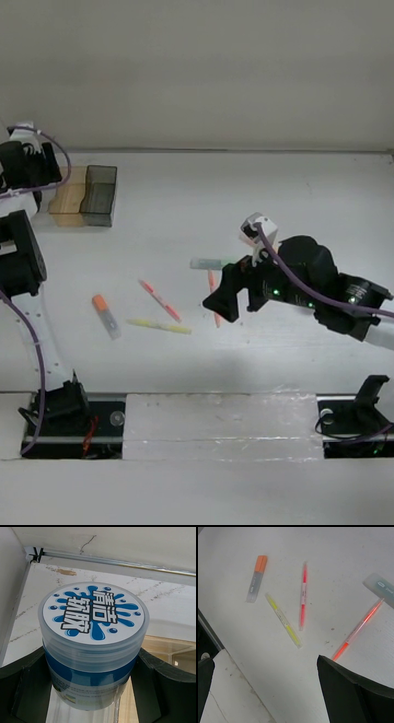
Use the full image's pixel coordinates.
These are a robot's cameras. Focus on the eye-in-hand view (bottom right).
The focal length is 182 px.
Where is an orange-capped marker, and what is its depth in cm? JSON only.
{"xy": [257, 583], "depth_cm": 43.7}
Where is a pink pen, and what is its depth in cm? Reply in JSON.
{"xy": [302, 595], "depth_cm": 38.1}
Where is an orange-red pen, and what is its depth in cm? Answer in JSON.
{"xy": [357, 631], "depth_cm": 32.5}
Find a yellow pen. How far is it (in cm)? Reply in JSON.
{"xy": [284, 620], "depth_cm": 39.1}
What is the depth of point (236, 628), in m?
0.44
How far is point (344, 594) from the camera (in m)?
0.35
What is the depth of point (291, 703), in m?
0.35
